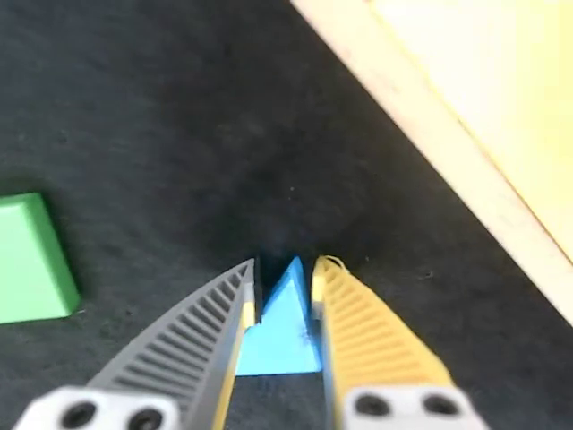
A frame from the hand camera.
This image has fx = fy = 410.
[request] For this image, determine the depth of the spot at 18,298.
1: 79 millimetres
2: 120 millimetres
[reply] 2
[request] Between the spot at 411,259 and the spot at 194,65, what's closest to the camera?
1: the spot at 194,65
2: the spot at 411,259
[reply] 1
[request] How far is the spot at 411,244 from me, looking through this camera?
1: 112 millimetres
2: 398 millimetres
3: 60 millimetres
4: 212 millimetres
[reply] 1
